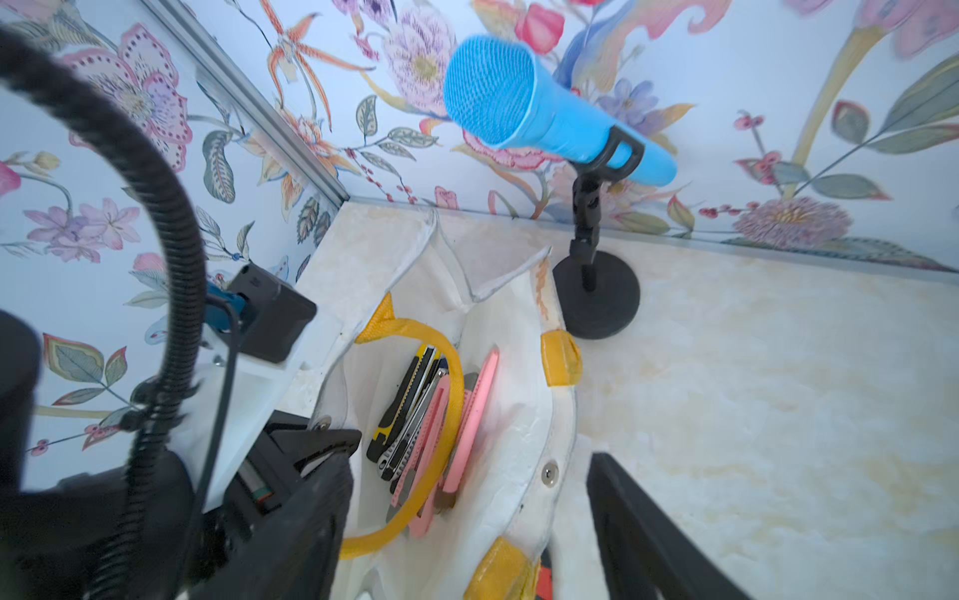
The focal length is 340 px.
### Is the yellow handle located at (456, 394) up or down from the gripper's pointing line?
down

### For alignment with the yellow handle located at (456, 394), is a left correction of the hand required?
yep

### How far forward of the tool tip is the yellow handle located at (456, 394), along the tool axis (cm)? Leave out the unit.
20.0

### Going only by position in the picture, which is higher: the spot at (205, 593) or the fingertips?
the fingertips

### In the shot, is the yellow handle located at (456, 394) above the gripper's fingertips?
yep

